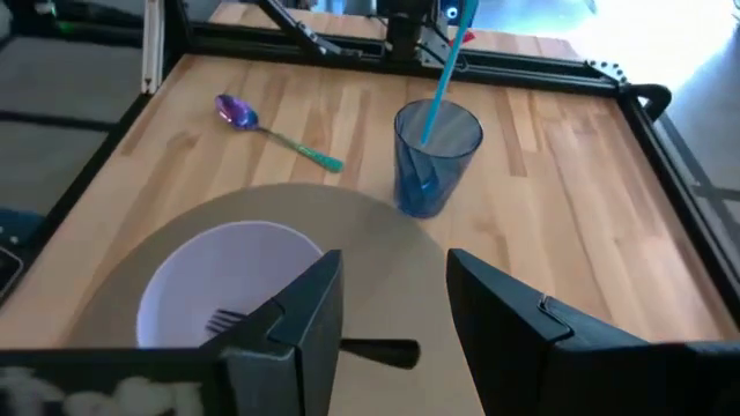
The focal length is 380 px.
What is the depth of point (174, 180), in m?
0.453
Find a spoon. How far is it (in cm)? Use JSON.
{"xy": [237, 113], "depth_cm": 50.6}
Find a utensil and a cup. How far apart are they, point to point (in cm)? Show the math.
Utensil: at (397, 353), depth ≈ 23.3 cm
Cup: at (433, 162), depth ≈ 35.6 cm
Gap in the image plane ≈ 13.9 cm
Depth gap = 35.6 - 23.3 = 12.3 cm
Total distance = sqrt(gap in the image plane^2 + depth gap^2) = sqrt(13.9^2 + 12.3^2) = 18.6 cm
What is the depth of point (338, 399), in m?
0.318
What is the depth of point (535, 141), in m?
0.539
